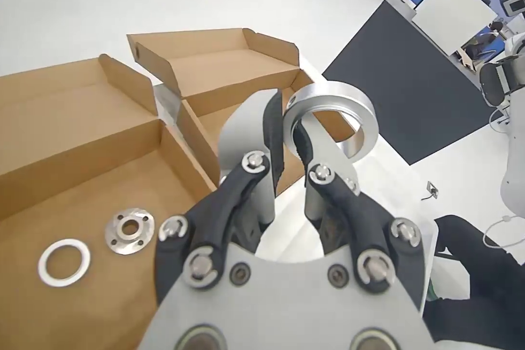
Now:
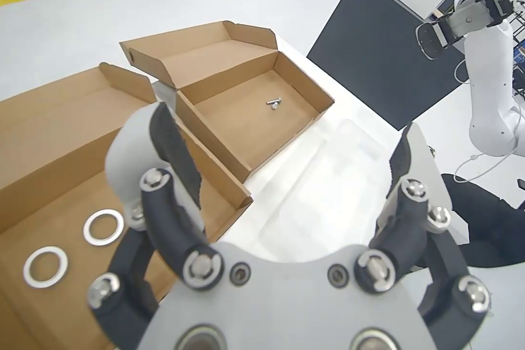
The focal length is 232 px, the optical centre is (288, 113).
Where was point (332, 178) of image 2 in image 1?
hidden
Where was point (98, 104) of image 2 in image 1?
[87, 102]
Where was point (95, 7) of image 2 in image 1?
out of view
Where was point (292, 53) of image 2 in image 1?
[314, 73]
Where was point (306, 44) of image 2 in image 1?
[321, 66]
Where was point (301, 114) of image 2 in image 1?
hidden
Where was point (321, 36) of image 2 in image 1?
[338, 58]
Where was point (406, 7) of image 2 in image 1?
[431, 41]
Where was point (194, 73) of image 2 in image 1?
[204, 81]
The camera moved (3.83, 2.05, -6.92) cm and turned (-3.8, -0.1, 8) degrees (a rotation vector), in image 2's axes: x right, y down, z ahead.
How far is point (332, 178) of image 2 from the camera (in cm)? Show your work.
Same point in image 1: hidden, so can't triangulate
Estimated depth ≈ 53.9 cm
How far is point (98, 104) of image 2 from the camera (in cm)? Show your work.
Same point in image 1: (87, 102)
Lens distortion: too large to triangulate
Estimated depth ≈ 41.9 cm
